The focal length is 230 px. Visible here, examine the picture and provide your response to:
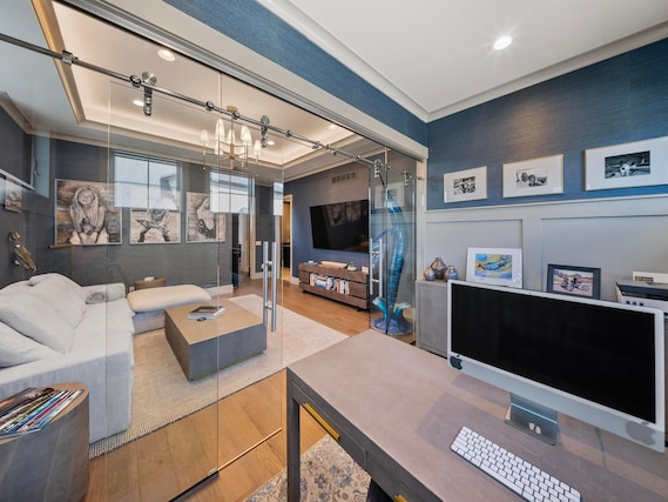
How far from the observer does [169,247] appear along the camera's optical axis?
2147 millimetres

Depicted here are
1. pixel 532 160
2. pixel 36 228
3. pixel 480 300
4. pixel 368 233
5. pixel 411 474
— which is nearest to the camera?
pixel 411 474

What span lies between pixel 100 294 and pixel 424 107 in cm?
361

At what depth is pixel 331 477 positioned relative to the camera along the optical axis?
1.35 meters

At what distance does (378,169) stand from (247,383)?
2.81 metres

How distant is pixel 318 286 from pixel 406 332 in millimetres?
2205

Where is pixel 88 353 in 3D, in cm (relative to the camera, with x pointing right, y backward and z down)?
(-149, -142, 62)

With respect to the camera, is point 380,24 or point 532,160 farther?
point 532,160

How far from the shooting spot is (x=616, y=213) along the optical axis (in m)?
1.86

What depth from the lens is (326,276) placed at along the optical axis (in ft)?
15.5

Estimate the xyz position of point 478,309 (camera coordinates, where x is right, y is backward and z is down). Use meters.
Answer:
(0.58, -0.93, 0.23)

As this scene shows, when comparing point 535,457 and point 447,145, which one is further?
point 447,145

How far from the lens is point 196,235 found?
2267mm

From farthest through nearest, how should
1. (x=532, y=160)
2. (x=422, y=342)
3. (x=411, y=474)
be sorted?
(x=422, y=342) → (x=532, y=160) → (x=411, y=474)

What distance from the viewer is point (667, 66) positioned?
5.52 ft

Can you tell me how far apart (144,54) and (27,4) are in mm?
655

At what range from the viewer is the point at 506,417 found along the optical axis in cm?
81

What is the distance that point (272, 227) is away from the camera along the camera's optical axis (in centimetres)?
226

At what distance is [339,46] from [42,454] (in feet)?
9.51

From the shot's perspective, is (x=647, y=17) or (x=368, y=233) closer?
(x=647, y=17)

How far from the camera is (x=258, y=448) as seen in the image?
156cm

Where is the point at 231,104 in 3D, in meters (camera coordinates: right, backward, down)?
(-0.82, -1.88, -1.18)

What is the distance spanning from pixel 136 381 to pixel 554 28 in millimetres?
3924
